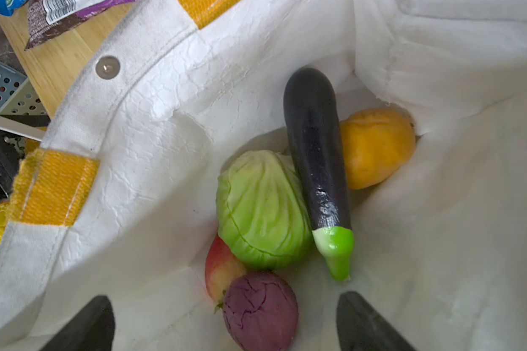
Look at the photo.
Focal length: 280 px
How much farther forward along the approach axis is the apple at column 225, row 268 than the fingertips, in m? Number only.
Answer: 0.126
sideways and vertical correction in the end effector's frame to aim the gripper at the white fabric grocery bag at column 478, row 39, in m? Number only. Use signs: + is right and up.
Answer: (0.105, 0.072)
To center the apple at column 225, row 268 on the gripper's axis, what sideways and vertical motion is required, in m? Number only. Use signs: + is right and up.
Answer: (0.002, -0.125)
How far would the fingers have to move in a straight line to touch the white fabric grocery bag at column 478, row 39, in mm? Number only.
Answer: 141
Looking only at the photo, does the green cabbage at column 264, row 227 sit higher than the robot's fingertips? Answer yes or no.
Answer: Yes.
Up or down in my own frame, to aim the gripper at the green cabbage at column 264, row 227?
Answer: down
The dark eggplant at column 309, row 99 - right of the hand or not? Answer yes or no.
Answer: Yes.
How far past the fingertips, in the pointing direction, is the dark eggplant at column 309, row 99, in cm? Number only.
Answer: 15.7
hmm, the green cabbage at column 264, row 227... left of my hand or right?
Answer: right
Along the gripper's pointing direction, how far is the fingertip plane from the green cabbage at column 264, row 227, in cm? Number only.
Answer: 10.5
